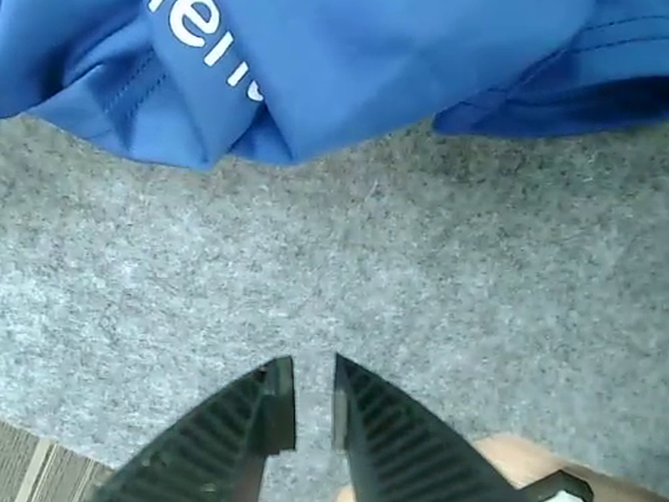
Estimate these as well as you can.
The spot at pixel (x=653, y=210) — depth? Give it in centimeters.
20.1
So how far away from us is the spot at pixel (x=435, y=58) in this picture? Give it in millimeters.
152
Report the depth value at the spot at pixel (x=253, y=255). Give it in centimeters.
21.5
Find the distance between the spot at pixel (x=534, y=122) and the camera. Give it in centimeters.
19.3
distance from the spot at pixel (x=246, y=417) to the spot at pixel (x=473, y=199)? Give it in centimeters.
12.2
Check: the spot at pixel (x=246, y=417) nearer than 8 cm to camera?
nope
